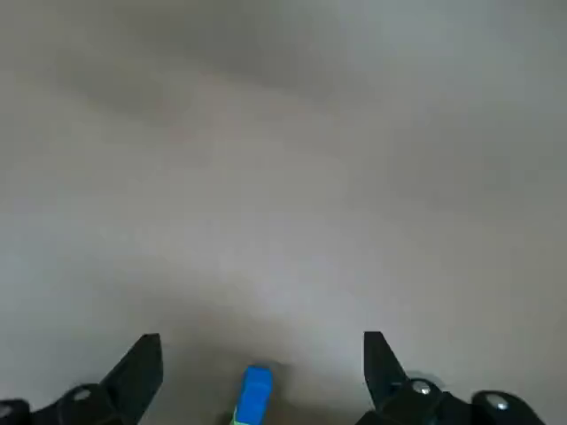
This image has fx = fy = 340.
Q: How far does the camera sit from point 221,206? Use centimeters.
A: Around 24.4 cm.
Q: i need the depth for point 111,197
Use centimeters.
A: It's roughly 23.5 cm from the lens.
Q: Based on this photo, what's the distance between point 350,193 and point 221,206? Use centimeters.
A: Straight line: 9.4 cm.
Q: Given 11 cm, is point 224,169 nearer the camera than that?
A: no
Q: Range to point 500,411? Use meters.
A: It's about 0.085 m away.
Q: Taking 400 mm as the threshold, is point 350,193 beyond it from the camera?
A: no
